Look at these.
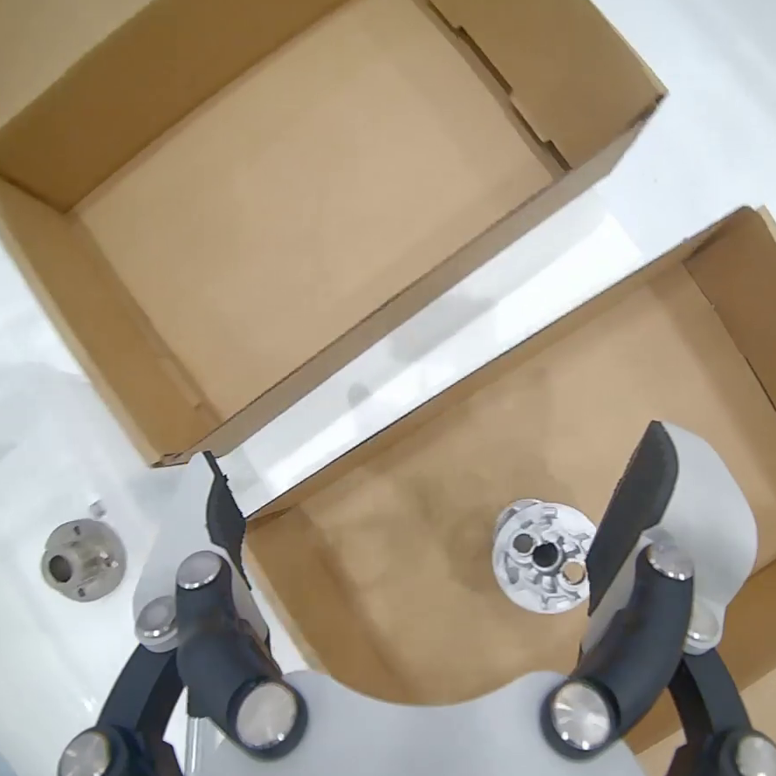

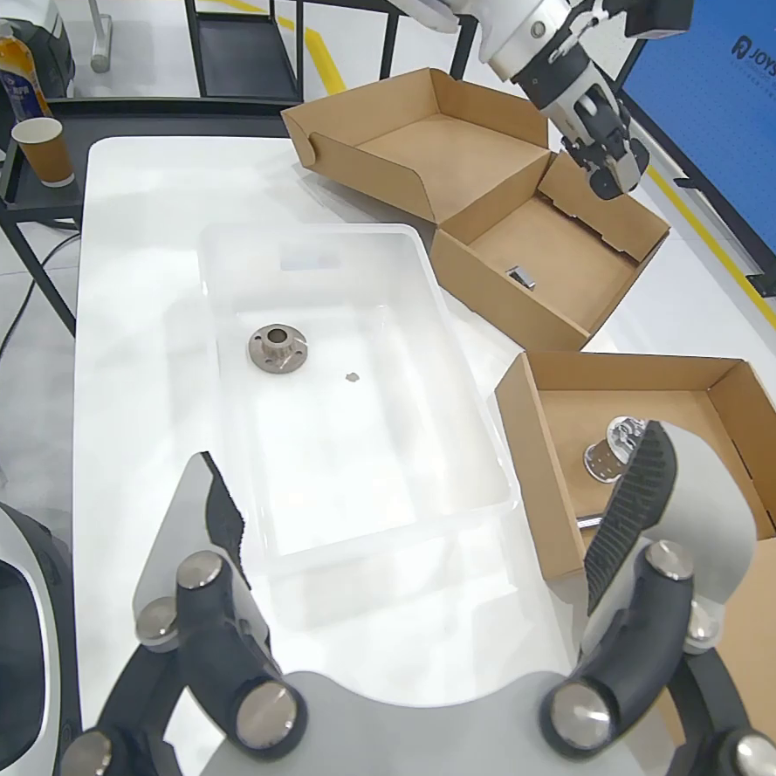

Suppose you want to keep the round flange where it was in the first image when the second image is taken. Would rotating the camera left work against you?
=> Yes.
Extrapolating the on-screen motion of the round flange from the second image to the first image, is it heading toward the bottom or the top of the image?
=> The bottom.
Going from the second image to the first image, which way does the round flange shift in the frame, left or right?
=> Left.
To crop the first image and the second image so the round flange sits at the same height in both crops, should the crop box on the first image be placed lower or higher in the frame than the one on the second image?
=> Lower.
